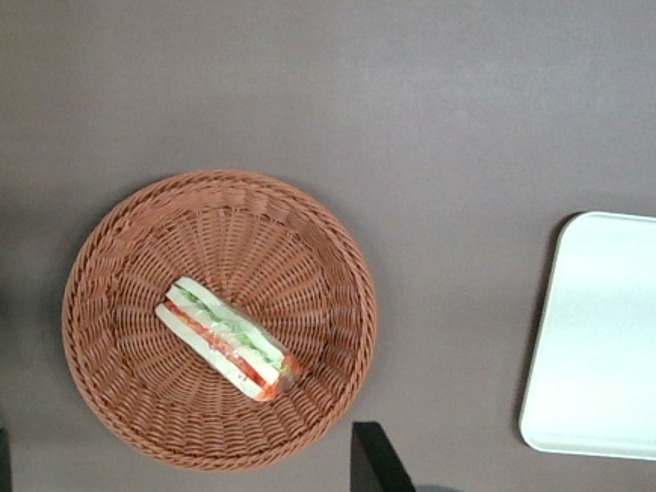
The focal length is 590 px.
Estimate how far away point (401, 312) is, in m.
0.607
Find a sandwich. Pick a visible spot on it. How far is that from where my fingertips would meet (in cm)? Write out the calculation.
Where the fingertips would meet: pixel (212, 427), depth ≈ 16.3 cm
Sandwich: pixel (228, 338), depth ≈ 51.2 cm
Forward = object depth - fingertip depth = 51.2 - 16.3 = 34.9 cm
Right of the fingertips ≈ -1.2 cm
Down from the fingertips ≈ 3.4 cm
Distance = √(forward² + right² + down²) = √(34.9² + (-1.2)² + 3.4²) = 35.1 cm
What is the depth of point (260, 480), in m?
0.639
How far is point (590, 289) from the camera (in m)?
0.608
